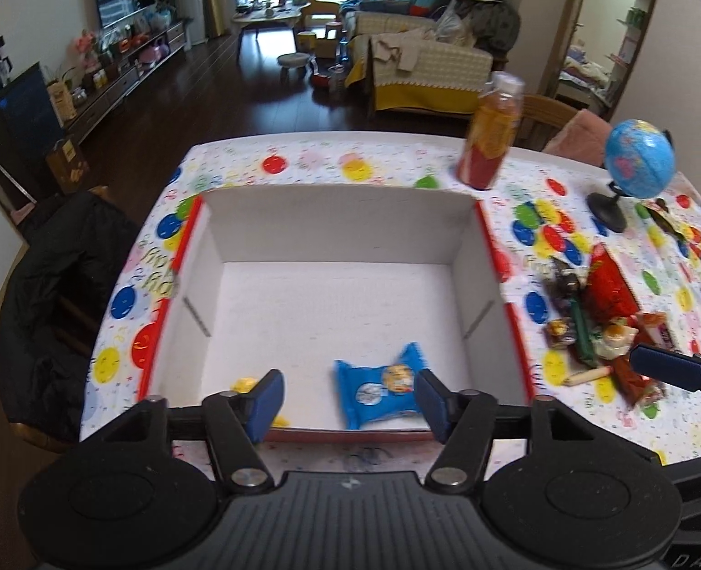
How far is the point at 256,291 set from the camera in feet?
1.209

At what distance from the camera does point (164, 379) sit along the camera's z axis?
225 millimetres

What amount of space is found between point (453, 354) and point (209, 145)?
1.705ft

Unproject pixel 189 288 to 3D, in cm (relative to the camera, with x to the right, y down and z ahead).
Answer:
(-14.2, 0.3, 27.8)

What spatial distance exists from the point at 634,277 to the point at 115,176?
2330 mm

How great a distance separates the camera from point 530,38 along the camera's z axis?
57.28 inches

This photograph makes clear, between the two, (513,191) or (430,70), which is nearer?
(513,191)

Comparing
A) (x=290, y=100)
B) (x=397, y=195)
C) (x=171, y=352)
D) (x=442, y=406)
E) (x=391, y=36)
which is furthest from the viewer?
(x=290, y=100)

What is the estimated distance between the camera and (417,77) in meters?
1.650

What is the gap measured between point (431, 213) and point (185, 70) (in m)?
3.563

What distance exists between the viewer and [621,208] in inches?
20.54

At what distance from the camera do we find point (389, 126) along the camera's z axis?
6.260 ft

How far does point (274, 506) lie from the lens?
0.050m

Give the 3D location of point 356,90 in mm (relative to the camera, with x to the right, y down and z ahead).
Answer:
(45, -1367, 2122)

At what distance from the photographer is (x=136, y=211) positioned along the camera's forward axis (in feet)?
4.781

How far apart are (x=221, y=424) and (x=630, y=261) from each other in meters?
0.636

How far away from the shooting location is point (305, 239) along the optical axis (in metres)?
0.364

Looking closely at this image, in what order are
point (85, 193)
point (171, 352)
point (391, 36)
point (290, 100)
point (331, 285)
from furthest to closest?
point (290, 100) → point (391, 36) → point (85, 193) → point (331, 285) → point (171, 352)

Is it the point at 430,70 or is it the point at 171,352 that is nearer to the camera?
the point at 171,352

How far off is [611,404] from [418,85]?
1.891 metres

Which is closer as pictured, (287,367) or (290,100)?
(287,367)

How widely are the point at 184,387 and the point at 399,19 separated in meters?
2.664

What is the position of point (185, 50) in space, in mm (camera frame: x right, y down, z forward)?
(-1997, -2883, 3073)
